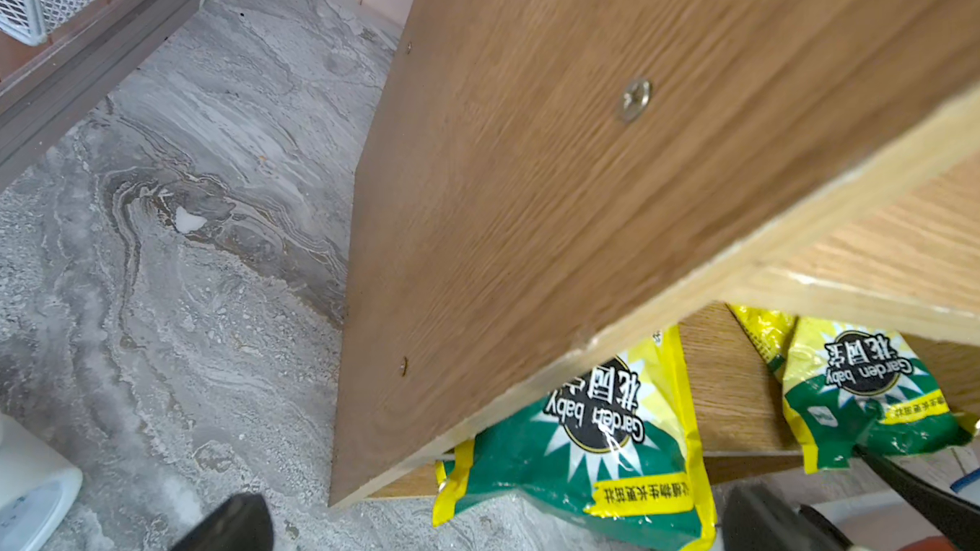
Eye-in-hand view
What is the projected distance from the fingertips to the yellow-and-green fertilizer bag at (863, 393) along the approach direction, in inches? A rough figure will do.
~5 in
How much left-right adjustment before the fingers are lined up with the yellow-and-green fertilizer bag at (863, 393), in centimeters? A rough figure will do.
right 20 cm
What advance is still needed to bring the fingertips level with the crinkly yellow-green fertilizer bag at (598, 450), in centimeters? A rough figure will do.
~7 cm
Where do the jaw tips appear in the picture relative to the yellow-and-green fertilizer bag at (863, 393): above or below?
below
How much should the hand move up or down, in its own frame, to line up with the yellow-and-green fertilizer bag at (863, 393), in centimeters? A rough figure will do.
down 10 cm
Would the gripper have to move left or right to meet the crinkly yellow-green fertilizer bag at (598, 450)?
right
